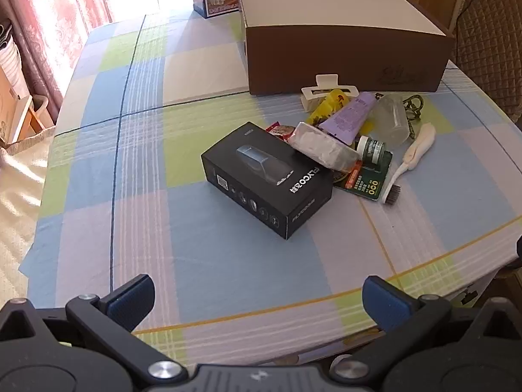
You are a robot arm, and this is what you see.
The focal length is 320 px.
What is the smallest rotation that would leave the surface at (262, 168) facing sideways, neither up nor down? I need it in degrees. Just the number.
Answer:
90
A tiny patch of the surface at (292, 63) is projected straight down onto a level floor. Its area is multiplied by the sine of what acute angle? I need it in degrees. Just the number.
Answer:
2
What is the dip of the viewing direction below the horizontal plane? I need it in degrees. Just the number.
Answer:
54
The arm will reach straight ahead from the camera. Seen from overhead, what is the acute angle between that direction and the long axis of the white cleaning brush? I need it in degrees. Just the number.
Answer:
43
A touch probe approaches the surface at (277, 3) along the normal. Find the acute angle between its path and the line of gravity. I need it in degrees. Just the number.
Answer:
72
